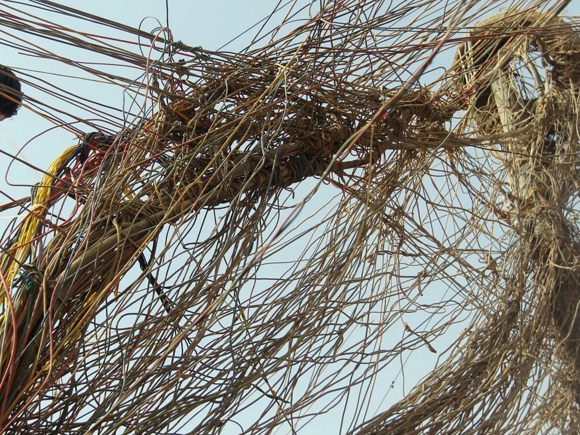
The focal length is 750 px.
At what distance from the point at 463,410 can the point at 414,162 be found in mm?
1228

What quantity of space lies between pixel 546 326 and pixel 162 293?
6.92 feet

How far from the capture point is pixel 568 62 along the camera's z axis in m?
4.47

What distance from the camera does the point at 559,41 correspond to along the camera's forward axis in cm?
448

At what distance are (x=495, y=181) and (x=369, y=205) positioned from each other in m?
1.27

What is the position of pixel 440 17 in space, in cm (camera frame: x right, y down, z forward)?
(67, -89, 341)

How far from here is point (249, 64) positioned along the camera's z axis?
3153 millimetres

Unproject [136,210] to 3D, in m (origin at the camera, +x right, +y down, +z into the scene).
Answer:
(-0.60, -0.03, 2.92)

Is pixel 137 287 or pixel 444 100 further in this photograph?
pixel 444 100

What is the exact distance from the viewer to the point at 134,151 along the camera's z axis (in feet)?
9.88

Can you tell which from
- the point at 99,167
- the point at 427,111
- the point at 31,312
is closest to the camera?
the point at 31,312

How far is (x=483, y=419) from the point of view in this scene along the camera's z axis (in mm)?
3485

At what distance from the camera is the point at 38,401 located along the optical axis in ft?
8.25

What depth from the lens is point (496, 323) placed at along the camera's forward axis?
3.86m

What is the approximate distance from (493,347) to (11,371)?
91.7 inches

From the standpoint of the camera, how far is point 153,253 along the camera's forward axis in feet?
9.45

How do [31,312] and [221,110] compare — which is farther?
[221,110]

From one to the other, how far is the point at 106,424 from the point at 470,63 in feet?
8.87

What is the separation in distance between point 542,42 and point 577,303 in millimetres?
1546

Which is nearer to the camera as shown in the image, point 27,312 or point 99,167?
point 27,312

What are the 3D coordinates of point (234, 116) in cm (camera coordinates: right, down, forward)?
(-23, -42, 312)

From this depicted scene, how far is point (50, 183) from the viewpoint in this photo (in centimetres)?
310

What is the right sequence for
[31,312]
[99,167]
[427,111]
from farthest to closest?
[427,111] → [99,167] → [31,312]
